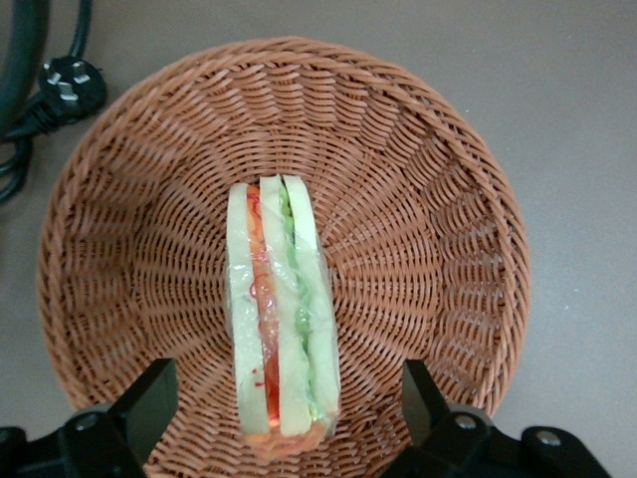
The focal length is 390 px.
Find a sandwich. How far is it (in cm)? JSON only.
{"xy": [280, 296], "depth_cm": 18.8}
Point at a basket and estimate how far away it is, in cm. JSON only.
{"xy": [419, 219], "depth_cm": 26.1}
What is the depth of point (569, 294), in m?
0.279
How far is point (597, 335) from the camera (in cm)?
28.1
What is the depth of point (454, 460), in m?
0.091
